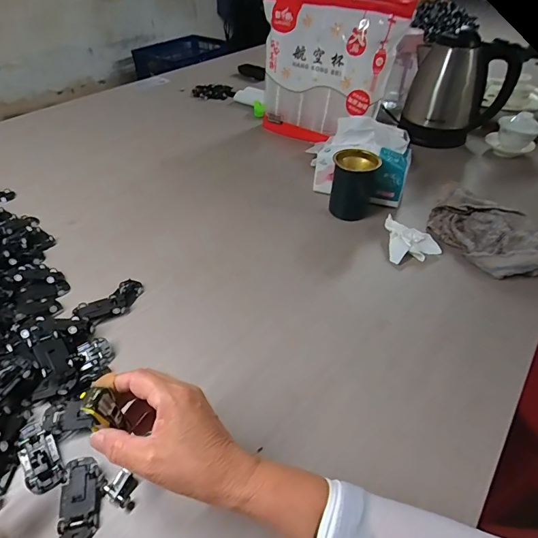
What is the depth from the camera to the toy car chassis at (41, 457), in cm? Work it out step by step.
Edges: (29, 423), (49, 490)
Actual size parallel to the image plane ≈ 6.8 cm
Apparent size = √((49 − 29)² + (490 − 423)²) = 70 px
Focal length ≈ 380 px
Depth = focal length × actual size / apparent size = 380 × 6.8 / 70 = 36.9 cm
